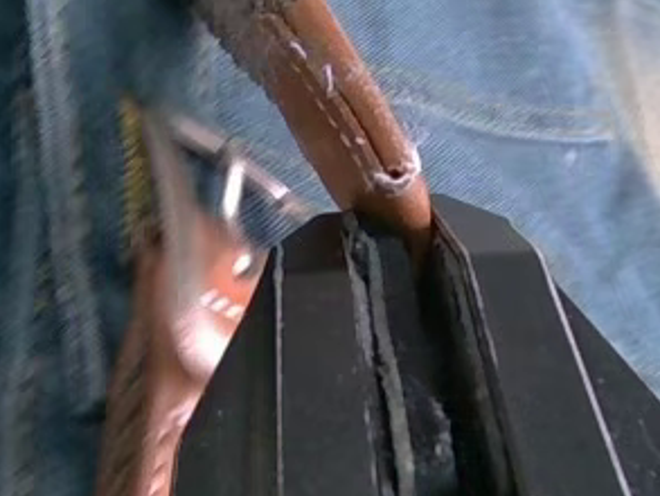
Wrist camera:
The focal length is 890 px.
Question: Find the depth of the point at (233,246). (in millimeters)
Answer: 130 mm.

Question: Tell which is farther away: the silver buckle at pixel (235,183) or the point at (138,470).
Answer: The silver buckle at pixel (235,183).

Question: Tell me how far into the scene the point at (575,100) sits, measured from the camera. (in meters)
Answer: 0.294 m.

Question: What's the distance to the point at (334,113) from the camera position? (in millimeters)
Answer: 86 mm.

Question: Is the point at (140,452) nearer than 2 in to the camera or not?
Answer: No.

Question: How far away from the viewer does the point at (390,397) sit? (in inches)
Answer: 2.6 in.

